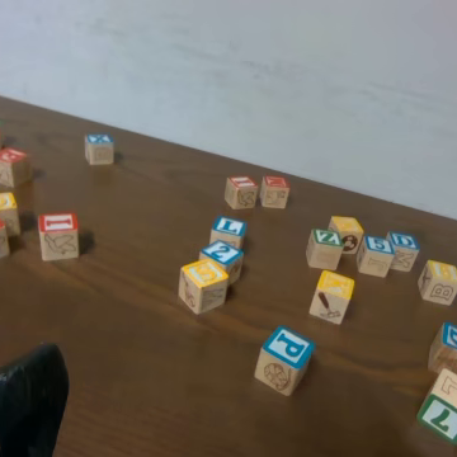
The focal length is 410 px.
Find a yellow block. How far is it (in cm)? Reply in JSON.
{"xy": [337, 284], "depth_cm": 36.0}
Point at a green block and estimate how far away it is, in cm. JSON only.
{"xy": [441, 417], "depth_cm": 28.1}
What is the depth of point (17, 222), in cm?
37.7
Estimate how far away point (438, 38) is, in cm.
49.1
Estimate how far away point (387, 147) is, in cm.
56.8
